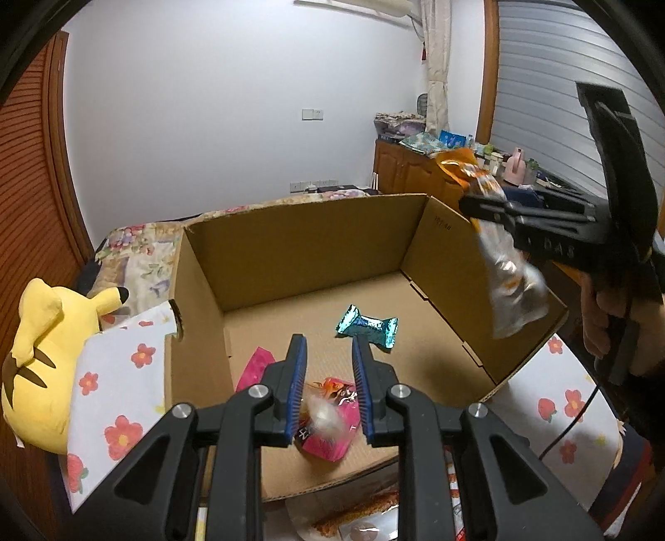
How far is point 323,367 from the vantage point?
252 millimetres

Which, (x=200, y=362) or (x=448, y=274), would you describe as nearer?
(x=200, y=362)

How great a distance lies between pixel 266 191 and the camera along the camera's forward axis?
1928 millimetres

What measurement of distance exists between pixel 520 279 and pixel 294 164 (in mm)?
1995

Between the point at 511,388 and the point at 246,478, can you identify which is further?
the point at 511,388

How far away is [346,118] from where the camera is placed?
1782mm

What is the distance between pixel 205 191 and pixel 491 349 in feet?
6.52

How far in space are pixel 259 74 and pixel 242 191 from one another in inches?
36.57

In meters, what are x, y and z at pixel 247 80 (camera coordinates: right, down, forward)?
(-0.578, -1.354, 1.321)

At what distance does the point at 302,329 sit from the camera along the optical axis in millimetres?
288

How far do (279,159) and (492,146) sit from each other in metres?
1.60

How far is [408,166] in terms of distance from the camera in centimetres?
173.0

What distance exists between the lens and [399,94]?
1.77 m

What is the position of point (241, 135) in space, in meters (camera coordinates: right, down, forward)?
(-0.643, -1.016, 1.566)

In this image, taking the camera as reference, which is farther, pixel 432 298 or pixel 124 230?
pixel 124 230

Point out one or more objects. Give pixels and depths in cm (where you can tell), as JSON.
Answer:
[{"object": "teal foil candy", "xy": [368, 329]}, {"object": "floral-clothed worktop", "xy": [112, 400]}, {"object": "open brown cardboard box", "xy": [291, 246], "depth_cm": 28.6}, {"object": "crumpled pink foil wrapper", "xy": [328, 433]}]

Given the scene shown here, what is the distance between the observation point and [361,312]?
314 mm

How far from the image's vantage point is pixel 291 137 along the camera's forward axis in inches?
68.12
